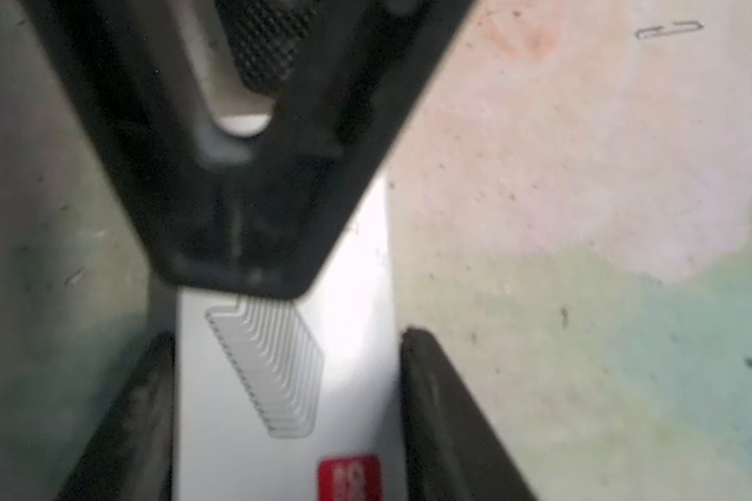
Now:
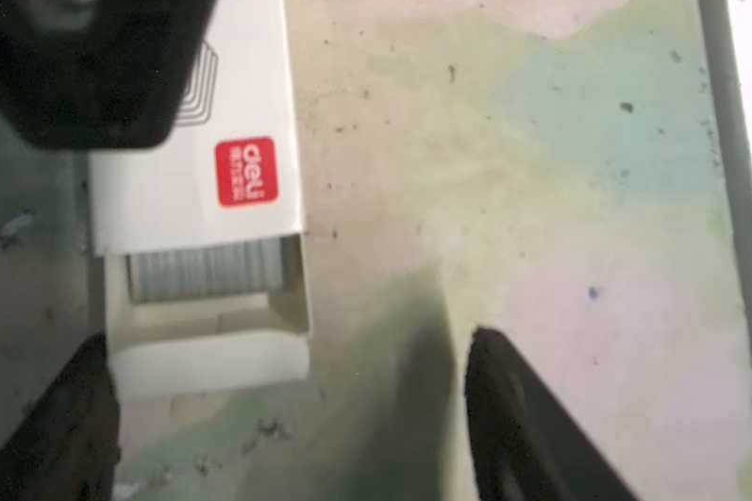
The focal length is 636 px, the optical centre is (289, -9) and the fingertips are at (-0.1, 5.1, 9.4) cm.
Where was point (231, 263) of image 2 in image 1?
out of view
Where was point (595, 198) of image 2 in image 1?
[725, 471]
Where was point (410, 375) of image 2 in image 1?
out of view
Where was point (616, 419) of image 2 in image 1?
out of view
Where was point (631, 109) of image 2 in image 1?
out of view
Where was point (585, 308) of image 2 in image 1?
out of view
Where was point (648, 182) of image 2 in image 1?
out of view
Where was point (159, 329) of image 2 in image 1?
out of view
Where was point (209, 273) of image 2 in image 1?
out of view
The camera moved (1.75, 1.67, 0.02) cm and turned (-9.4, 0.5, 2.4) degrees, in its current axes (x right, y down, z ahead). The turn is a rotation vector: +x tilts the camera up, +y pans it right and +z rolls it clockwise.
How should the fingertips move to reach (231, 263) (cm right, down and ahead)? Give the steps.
Same point in image 1: out of view, so can't triangulate
Depth ~ 9.0 cm
Right of the camera ~ -0.8 cm
Down from the camera ~ 3.6 cm
Offset = (right, down, depth) - fingertips = (-0.8, 3.6, 9.0) - (-0.1, 5.1, 9.4) = (-0.7, -1.5, -0.4) cm
If I closed now, would that point be between the fingertips? maybe
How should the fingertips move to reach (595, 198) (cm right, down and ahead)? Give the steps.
Same point in image 1: (725, 471)
Lens distortion: small, but non-square pixels can throw off triangulation
Depth ~ 10.9 cm
Right of the camera ~ 5.3 cm
Down from the camera ~ 3.3 cm
Offset = (right, down, depth) - fingertips = (5.3, 3.3, 10.9) - (-0.1, 5.1, 9.4) = (5.4, -1.8, 1.5) cm
If I closed now, would that point be between the fingertips? no
